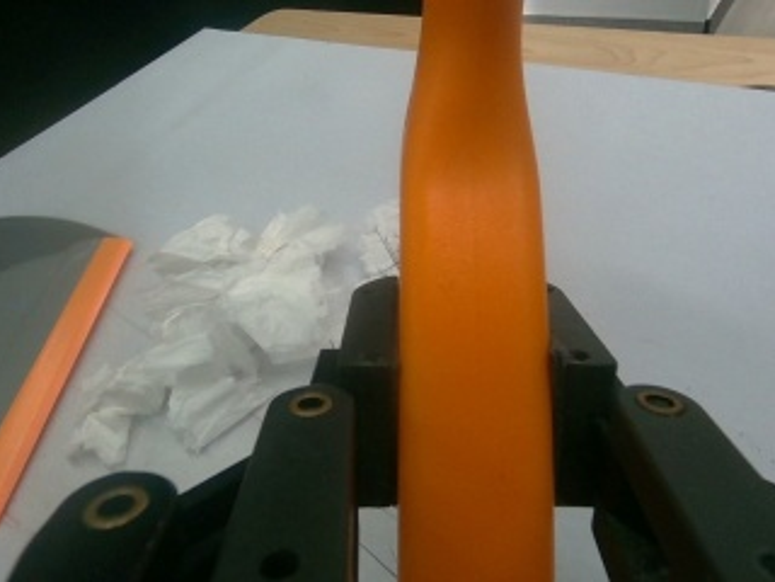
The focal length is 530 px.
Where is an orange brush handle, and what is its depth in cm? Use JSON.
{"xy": [475, 440], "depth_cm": 7.6}
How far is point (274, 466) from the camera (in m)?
0.060
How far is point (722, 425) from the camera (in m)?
0.183
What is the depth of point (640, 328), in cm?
21.5
